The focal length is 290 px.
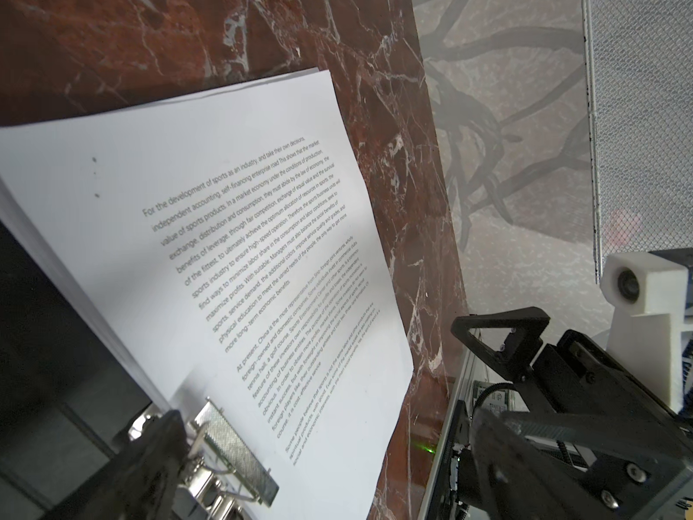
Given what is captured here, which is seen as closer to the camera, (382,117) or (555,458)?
(555,458)

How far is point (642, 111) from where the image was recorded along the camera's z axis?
435 millimetres

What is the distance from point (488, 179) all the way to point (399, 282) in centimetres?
33.4

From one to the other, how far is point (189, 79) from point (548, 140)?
0.548m

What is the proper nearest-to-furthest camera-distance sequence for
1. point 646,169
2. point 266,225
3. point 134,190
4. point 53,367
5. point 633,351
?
point 53,367
point 134,190
point 266,225
point 633,351
point 646,169

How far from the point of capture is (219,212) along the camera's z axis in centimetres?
15.3

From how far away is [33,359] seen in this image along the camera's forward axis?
0.093 metres

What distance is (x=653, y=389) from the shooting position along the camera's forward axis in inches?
7.65

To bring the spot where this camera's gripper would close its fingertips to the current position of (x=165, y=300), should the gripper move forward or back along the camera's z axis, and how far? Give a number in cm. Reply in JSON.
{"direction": "forward", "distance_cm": 3.3}

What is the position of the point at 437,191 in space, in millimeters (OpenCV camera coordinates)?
(150, -107, 501)

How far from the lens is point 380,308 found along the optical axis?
302mm

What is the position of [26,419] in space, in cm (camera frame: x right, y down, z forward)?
(-10.8, 5.0, 9.1)

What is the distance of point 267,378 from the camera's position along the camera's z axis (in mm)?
172

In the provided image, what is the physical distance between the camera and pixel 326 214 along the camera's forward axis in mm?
235

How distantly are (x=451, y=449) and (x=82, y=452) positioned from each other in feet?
1.492

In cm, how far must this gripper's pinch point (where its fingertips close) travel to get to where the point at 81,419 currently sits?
9.3

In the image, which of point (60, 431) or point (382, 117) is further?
point (382, 117)

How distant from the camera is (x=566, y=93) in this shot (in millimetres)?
467

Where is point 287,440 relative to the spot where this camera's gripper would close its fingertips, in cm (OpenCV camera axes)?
(-3.1, 5.6, 8.8)

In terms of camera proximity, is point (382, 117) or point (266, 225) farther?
point (382, 117)

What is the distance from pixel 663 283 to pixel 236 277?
239 millimetres

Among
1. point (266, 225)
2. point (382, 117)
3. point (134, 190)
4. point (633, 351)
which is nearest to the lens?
point (134, 190)

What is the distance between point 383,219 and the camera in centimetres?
32.6

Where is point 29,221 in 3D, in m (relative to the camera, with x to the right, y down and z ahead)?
(-0.110, -0.013, 0.093)

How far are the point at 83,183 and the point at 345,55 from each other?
256 mm

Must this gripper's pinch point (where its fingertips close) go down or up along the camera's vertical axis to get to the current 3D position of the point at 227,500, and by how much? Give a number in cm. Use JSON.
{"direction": "down", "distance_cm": 6.3}

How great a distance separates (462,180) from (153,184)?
558 mm
